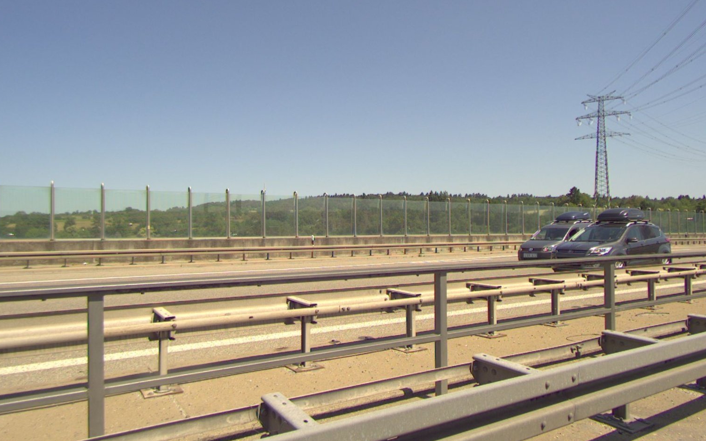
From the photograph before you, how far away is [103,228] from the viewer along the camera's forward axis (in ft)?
67.0

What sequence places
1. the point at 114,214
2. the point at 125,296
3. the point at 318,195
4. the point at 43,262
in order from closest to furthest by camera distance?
the point at 125,296, the point at 43,262, the point at 114,214, the point at 318,195

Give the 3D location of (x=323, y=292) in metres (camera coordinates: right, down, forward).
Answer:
(-0.71, 1.59, 10.67)

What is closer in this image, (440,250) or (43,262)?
(43,262)

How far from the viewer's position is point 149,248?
20257 millimetres

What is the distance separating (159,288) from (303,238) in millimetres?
15131

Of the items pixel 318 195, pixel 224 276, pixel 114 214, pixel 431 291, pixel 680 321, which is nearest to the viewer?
pixel 431 291

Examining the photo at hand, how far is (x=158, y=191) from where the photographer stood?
21786 millimetres

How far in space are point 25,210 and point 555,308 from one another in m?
20.4

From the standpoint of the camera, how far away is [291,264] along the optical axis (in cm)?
1968

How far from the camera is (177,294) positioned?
33.1 feet

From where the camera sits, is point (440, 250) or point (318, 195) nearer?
point (318, 195)

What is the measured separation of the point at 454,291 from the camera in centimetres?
547

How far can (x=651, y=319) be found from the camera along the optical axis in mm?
6790

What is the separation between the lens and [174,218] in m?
52.4

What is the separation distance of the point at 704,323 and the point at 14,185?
2237 cm

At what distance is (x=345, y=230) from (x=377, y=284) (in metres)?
16.1

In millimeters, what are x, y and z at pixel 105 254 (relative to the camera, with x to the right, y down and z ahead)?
(-11294, 1515, 20329)

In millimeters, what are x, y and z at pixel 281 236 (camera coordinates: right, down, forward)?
(-4001, 849, 25342)

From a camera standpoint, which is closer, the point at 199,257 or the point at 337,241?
the point at 199,257

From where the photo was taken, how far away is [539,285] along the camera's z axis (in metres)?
6.41

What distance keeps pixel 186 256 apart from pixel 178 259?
3.17 feet

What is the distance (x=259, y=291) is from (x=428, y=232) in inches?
869
